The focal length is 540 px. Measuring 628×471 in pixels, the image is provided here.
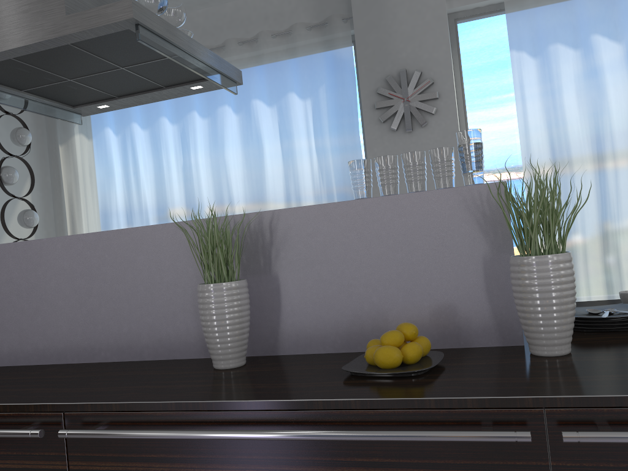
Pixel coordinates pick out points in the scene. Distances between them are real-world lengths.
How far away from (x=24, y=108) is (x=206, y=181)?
7.97 ft

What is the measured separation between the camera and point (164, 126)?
518cm

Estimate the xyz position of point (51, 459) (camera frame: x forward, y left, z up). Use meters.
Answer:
(1.35, 0.65, -0.56)

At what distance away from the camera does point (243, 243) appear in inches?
67.1

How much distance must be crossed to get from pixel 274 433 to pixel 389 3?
13.4ft

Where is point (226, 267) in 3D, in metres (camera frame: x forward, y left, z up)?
(1.62, 0.26, -0.09)

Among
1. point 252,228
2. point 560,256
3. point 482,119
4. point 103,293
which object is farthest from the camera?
point 482,119

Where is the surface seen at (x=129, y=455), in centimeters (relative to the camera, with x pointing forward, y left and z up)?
(128, 43, -52)

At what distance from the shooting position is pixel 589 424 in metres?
0.99

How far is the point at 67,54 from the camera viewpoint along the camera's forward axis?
2176mm

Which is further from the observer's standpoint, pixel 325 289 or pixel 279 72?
pixel 279 72

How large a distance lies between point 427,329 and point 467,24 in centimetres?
373

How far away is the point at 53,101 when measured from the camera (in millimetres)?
2745

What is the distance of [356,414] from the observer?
1.12m

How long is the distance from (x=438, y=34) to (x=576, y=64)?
1.06 m

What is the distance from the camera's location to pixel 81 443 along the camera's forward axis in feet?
4.33

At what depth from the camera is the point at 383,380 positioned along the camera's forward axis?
1244mm

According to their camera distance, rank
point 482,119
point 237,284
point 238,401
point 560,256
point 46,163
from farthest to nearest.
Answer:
point 46,163, point 482,119, point 237,284, point 560,256, point 238,401

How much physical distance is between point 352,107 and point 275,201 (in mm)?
1054

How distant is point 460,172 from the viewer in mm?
4281

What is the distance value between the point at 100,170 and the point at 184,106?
1079 millimetres

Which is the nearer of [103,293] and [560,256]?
[560,256]
